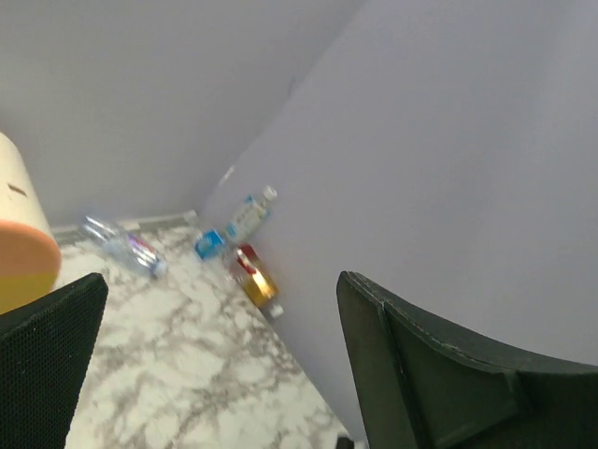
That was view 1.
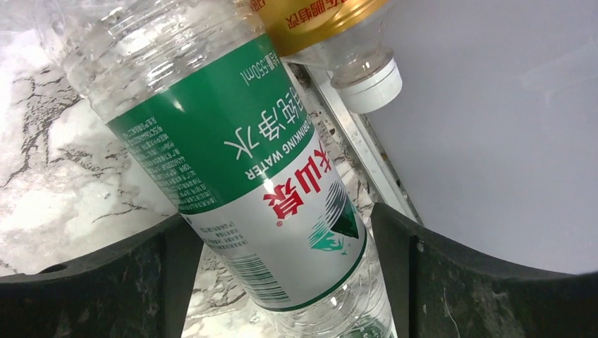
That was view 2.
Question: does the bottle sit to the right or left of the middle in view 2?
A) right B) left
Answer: B

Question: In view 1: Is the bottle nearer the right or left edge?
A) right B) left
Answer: B

